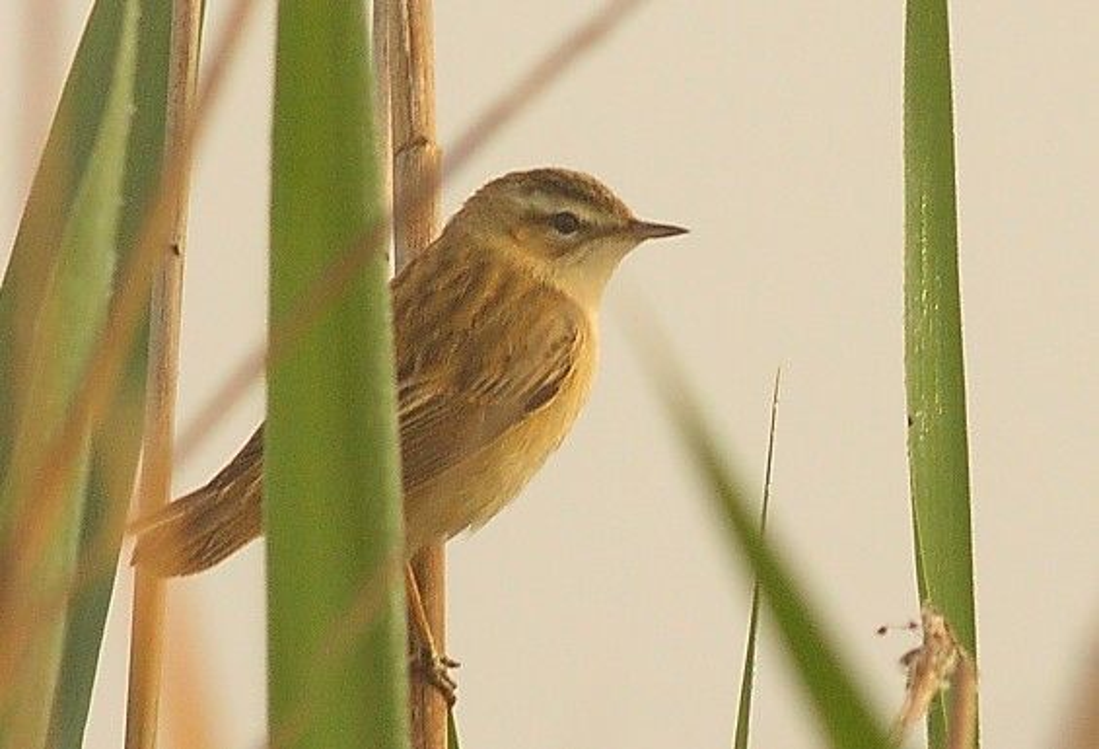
The camera is separated from the broad green leaf at x=121, y=409 by 56.8 cm.
